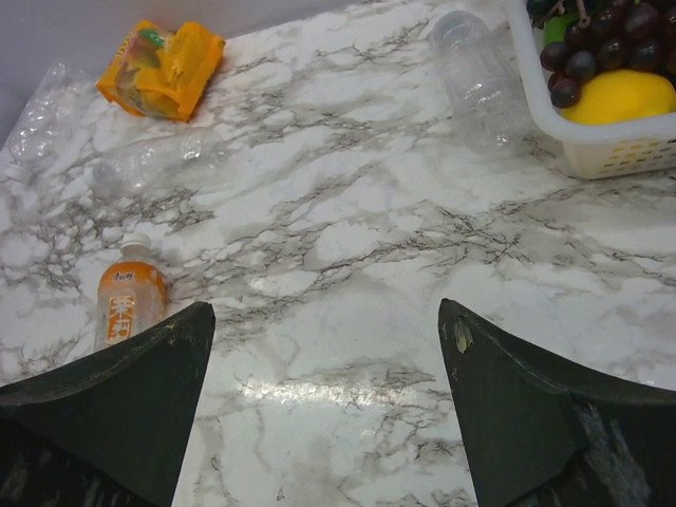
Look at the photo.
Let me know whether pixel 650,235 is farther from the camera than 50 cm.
no

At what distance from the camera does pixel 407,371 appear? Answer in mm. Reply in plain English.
Pixel 407,371 lies at roughly 334 mm from the camera.

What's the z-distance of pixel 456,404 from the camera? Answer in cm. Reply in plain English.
Pixel 456,404 appears at a camera distance of 12.8 cm.

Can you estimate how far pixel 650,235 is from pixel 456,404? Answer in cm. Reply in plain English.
The Euclidean distance from pixel 456,404 to pixel 650,235 measures 27.7 cm.

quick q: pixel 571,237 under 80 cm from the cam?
yes

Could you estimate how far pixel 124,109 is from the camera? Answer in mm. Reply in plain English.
The camera is separated from pixel 124,109 by 644 mm.

